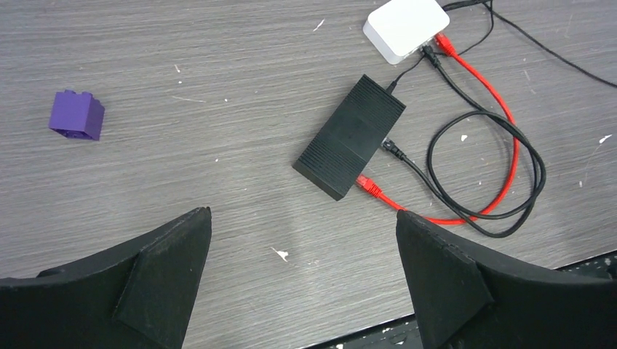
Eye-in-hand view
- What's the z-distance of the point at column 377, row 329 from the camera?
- Approx. 34.8 cm.
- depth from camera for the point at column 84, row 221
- Approx. 31.6 cm.
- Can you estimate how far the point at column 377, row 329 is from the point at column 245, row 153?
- Approx. 24.6 cm.
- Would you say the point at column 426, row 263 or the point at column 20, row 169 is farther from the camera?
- The point at column 20, row 169.
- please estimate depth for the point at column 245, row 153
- Approx. 35.8 cm.
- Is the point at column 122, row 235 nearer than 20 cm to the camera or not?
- Nope.
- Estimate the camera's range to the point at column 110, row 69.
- Approx. 34.8 cm.
